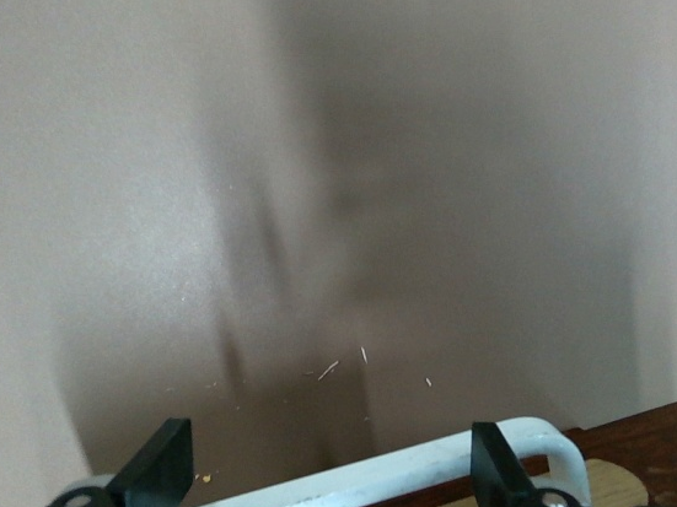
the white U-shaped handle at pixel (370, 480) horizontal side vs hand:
right
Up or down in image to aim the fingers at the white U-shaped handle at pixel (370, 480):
down
